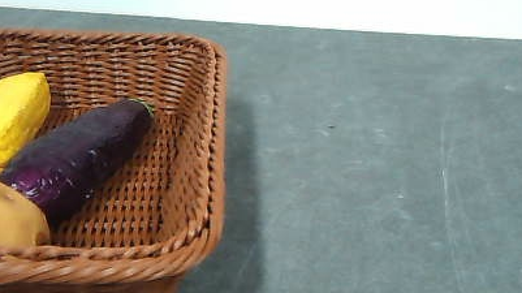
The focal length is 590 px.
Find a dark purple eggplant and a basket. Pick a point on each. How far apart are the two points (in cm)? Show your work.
Dark purple eggplant: at (61, 167), depth: about 31.7 cm
Basket: at (109, 271), depth: about 23.0 cm
Difference in the image plane: about 7.0 cm
Depth difference = 31.7 - 23.0 = 8.7 cm
Straight-line distance = sqrt(difference in the image plane^2 + depth difference^2) = sqrt(7.0^2 + 8.7^2) = 11.2 cm
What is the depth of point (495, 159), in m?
0.46
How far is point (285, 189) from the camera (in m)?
0.41
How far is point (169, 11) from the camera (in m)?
0.70
